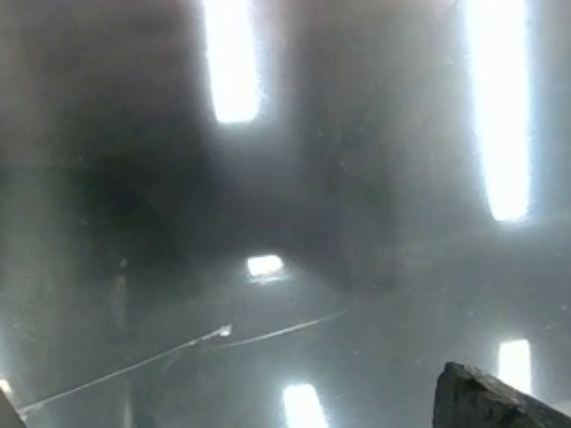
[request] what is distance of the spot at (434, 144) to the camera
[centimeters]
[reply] 16.5cm
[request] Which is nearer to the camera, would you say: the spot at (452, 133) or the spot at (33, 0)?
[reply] The spot at (33, 0)
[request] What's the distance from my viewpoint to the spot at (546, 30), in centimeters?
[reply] 16.0cm
